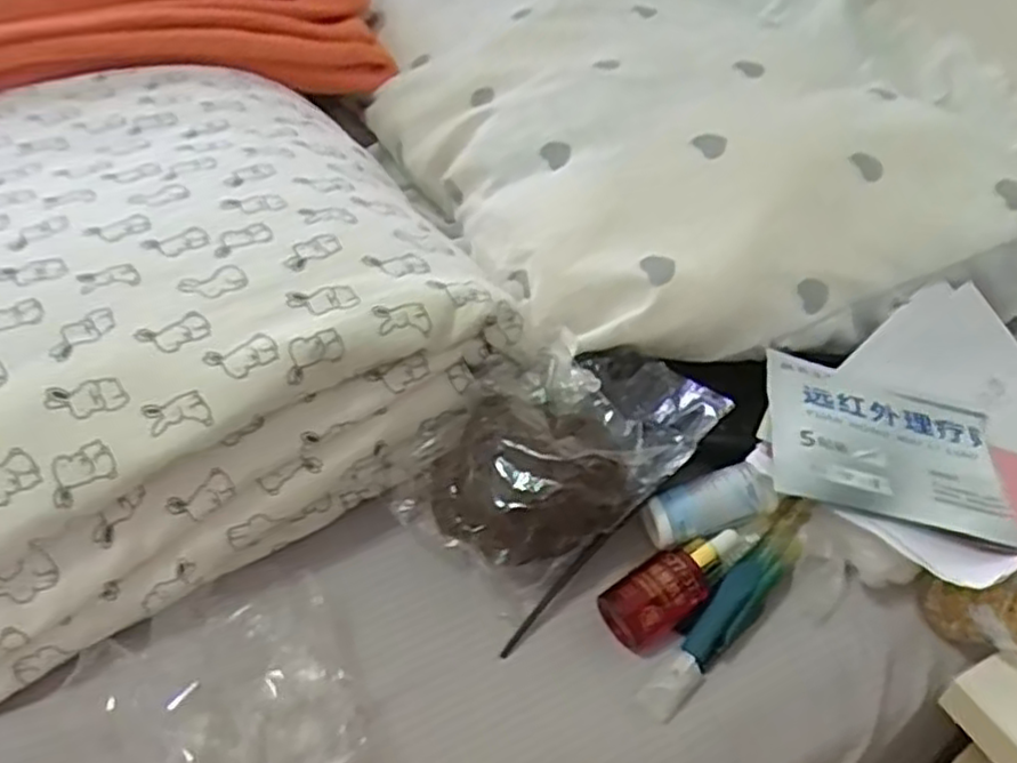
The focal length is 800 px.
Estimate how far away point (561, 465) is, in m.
0.436
